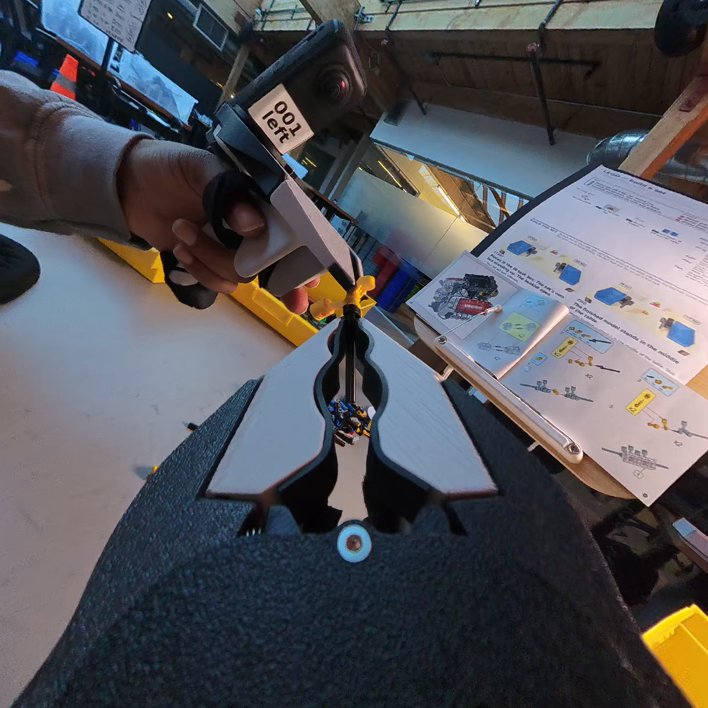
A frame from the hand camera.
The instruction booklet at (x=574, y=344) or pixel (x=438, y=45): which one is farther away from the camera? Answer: Pixel (x=438, y=45)
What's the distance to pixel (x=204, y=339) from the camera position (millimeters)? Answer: 379 millimeters
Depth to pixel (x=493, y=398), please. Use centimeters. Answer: 37.8 centimeters
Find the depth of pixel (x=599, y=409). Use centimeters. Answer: 33.0 centimeters
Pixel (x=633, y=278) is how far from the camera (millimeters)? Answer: 377 millimeters
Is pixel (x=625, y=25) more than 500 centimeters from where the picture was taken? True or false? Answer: False
